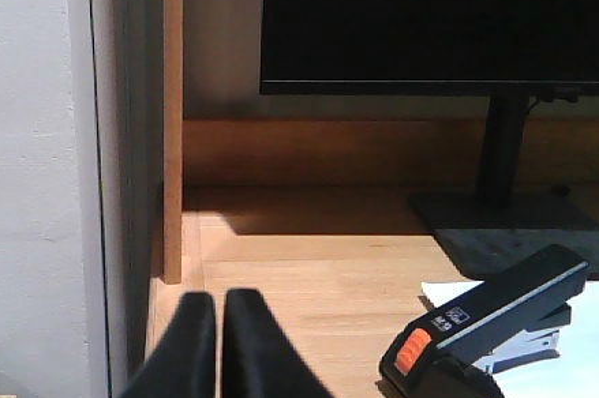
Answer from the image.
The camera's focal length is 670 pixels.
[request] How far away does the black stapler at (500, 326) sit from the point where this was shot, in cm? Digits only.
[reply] 43.8
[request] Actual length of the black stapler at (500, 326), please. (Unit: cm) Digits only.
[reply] 14.2
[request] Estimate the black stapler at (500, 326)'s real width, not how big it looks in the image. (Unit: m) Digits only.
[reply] 0.062
